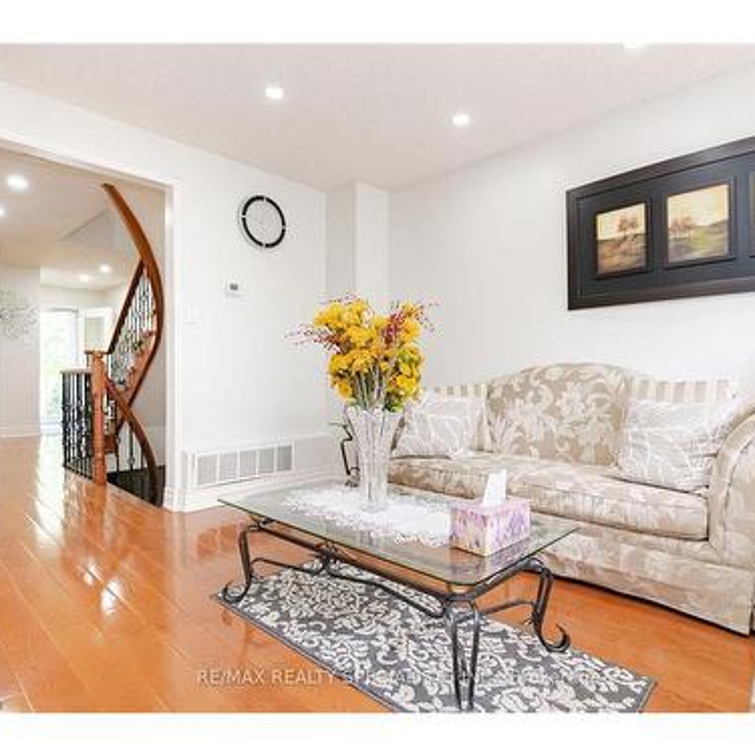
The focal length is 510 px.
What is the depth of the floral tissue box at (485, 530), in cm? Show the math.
Opposite edges: (449, 527), (531, 527)
Real size: about 25.7 cm
Size in the image = 531 - 449 = 82 px
Depth = focal length * real size / size in the image = 510 * 25.7 / 82 = 159.8 cm
